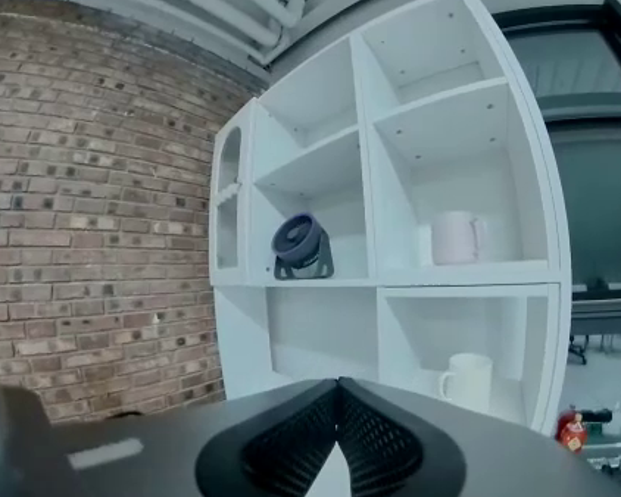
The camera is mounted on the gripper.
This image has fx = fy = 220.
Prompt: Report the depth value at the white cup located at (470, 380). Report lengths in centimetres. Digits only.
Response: 29.1

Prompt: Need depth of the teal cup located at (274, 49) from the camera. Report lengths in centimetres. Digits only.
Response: not in view

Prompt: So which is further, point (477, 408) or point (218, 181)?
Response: point (218, 181)

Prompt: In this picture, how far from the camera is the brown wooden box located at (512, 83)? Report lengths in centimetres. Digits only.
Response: not found

